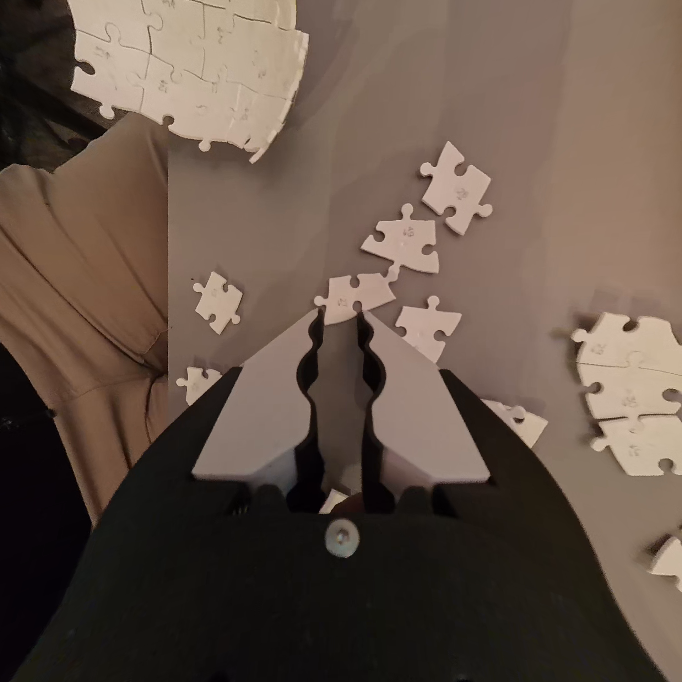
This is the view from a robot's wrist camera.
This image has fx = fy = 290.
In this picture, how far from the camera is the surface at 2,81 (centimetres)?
approx. 36 centimetres
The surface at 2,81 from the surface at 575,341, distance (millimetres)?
approx. 663 millimetres
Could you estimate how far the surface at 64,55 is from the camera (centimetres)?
approx. 110 centimetres
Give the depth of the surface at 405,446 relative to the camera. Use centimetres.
approx. 7 centimetres
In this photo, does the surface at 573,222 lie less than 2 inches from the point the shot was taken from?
no
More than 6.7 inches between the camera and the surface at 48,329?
yes
